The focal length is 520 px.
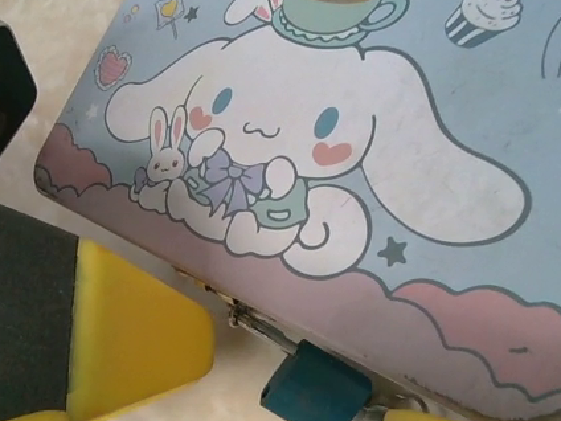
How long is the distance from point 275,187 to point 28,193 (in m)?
0.240

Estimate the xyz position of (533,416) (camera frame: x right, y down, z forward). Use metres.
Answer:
(0.042, 0.034, 0.089)

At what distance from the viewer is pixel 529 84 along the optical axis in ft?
0.359

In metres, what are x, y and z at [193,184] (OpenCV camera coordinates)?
(-0.023, -0.007, 0.138)

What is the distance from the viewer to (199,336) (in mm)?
115

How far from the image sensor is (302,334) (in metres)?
0.115

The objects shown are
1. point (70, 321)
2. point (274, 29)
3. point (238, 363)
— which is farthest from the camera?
point (238, 363)

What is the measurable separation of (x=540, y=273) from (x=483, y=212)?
15mm

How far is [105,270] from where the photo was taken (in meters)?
0.097

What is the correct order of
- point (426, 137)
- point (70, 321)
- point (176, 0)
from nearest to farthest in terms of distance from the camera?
point (70, 321) < point (426, 137) < point (176, 0)

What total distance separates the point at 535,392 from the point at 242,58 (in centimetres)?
10.6

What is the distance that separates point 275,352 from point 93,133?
0.101 meters

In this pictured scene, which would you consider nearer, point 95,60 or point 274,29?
point 274,29

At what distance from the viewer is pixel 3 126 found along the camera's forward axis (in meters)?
0.166

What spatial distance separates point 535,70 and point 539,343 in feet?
0.176

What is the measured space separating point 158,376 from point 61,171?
92mm

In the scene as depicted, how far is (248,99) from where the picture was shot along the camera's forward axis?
0.140 meters

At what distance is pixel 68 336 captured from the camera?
9.0 centimetres

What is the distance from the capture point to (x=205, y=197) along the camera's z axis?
0.135 meters

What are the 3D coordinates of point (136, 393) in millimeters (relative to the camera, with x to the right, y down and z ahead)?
(-28, 36, 97)

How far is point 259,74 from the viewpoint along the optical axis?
0.142 meters

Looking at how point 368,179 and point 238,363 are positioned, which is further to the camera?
point 238,363

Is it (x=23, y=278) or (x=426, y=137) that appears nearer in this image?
(x=23, y=278)
